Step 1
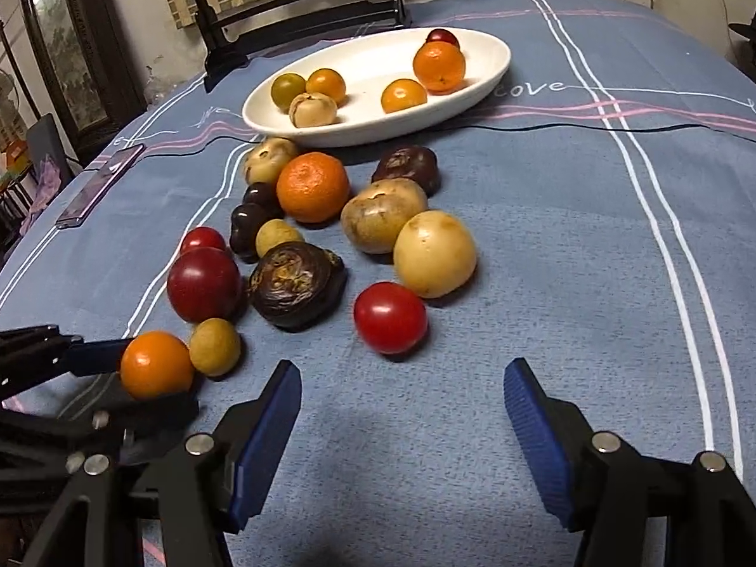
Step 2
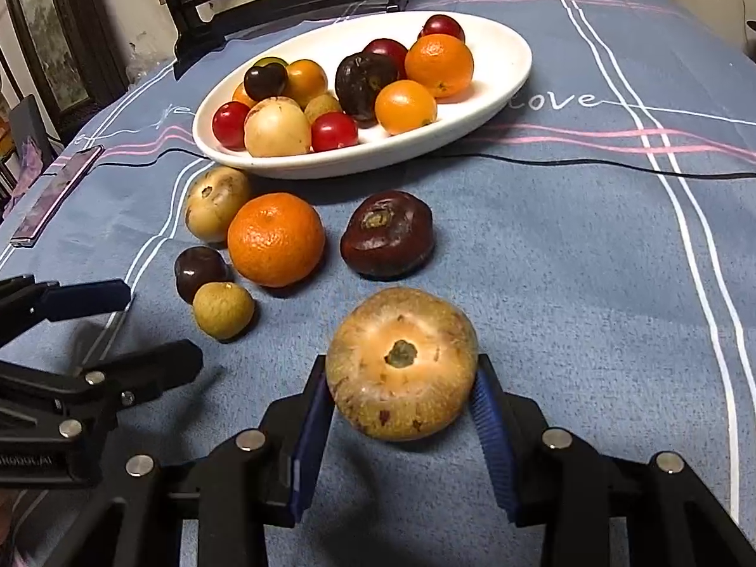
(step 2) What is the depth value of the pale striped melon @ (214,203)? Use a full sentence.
The depth of the pale striped melon @ (214,203) is 18.6 cm.
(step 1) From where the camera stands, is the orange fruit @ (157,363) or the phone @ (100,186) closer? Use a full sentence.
The nearer to the camera, of the orange fruit @ (157,363) and the phone @ (100,186), is the orange fruit.
